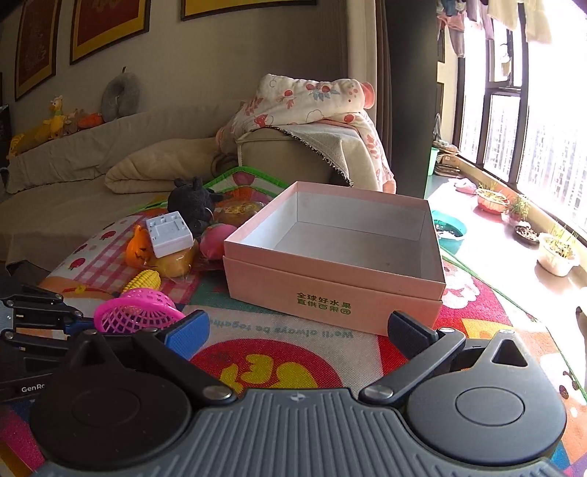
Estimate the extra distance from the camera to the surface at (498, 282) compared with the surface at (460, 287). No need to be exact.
84 cm
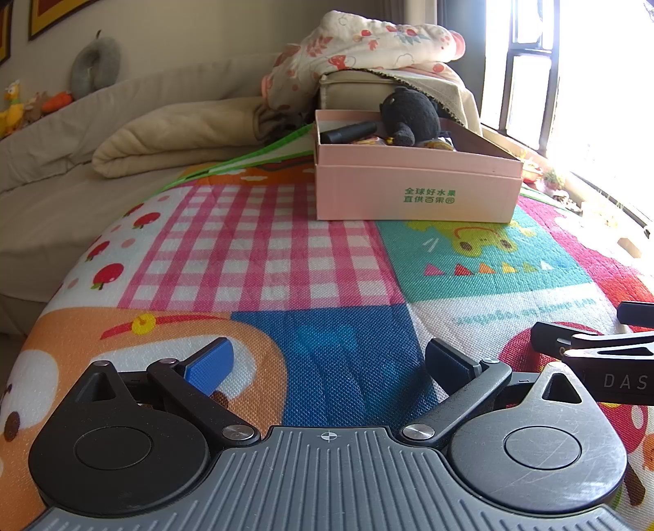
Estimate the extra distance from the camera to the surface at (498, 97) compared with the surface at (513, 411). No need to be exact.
253 cm
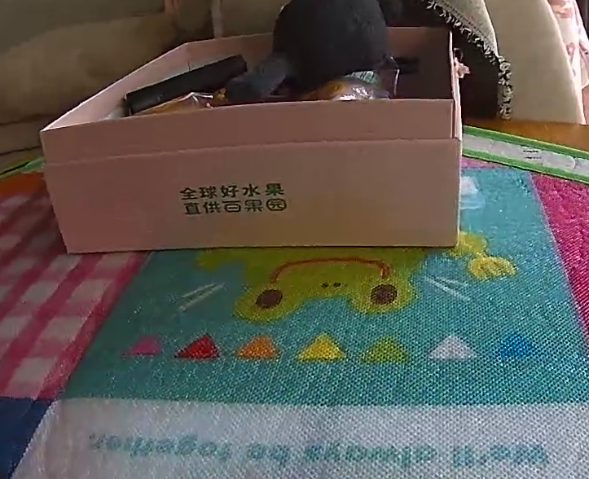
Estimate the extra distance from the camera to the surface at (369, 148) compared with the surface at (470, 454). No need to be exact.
9 cm
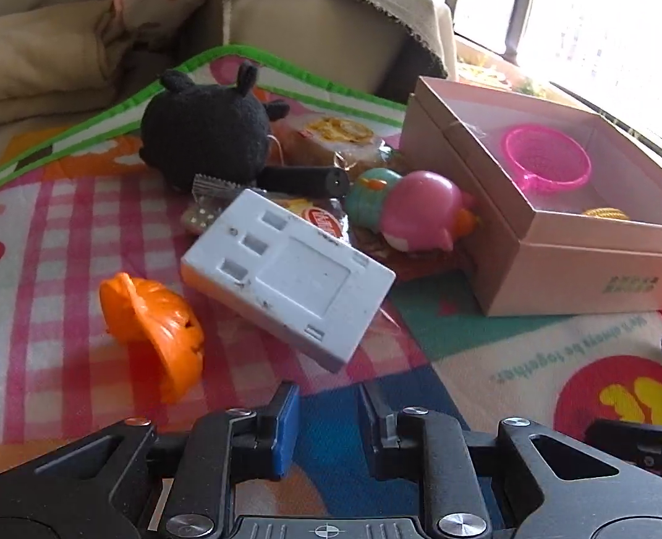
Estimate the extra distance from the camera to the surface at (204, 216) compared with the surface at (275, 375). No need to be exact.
6 cm
